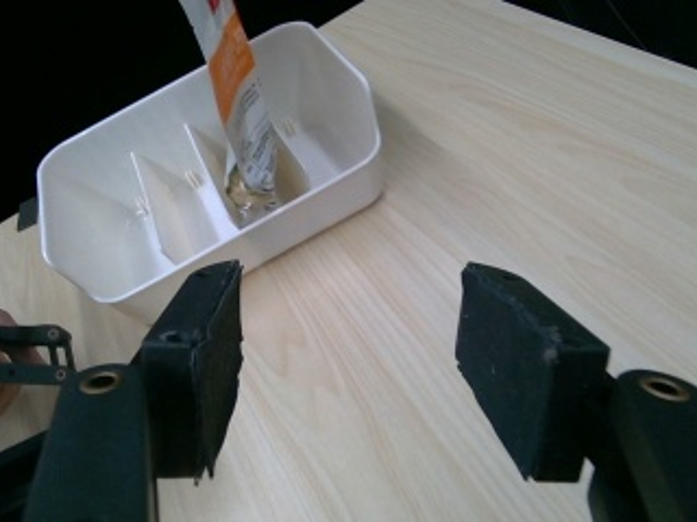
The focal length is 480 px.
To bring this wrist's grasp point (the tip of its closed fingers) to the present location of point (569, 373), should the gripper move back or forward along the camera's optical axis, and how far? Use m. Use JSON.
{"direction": "back", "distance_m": 0.040}

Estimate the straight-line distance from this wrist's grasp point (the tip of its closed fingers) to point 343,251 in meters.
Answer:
0.23

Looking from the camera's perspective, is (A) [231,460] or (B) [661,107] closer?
(A) [231,460]

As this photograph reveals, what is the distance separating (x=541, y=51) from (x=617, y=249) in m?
0.21

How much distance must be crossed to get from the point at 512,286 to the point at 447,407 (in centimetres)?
18.8

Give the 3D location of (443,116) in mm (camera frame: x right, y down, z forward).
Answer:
(77, -120, 399)

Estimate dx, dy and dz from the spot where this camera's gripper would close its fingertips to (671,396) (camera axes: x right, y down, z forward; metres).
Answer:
(0.045, 0.012, -0.045)

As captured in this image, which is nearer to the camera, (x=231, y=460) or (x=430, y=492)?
(x=430, y=492)

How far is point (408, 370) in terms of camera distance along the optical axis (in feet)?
0.92

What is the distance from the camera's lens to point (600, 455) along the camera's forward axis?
2.84 inches

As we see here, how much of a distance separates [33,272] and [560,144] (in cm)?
45.6

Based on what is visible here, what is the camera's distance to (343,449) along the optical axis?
0.861 feet

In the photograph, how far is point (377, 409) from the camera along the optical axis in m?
0.27

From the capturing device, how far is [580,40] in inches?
16.17

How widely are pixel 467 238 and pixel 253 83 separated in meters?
0.18

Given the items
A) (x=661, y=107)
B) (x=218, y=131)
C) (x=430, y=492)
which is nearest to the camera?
(x=430, y=492)

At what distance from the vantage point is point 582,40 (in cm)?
41.0

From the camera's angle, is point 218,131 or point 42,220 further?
point 218,131

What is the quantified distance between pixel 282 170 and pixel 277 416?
16.7cm

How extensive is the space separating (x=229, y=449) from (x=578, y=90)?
1.181 ft

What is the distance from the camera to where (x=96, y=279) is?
0.32m

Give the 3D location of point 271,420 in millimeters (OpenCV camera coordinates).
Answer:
(-47, 96, 282)

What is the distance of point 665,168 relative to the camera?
31.9cm

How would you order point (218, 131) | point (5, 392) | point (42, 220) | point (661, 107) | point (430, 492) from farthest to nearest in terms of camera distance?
point (218, 131), point (661, 107), point (42, 220), point (5, 392), point (430, 492)

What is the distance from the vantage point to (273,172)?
0.32 m

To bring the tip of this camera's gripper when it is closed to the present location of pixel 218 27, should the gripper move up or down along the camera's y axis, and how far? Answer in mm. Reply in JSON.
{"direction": "up", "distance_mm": 141}

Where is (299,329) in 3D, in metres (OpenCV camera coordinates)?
(-0.033, 0.046, 0.313)
